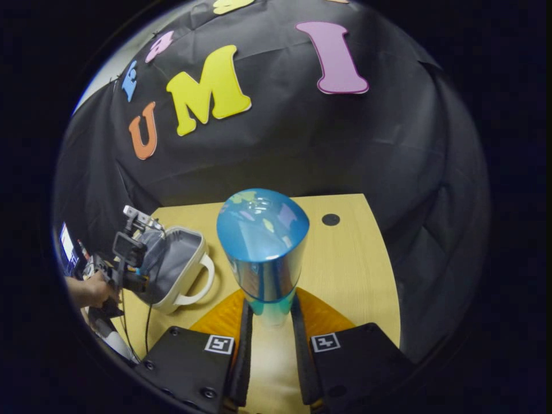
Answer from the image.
the table at <356, 270> depth value = 38 cm
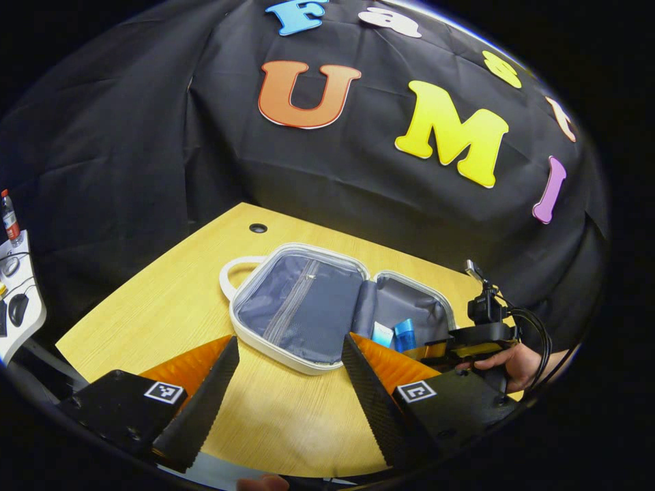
the light wooden table at <159, 307> depth value = 27 cm
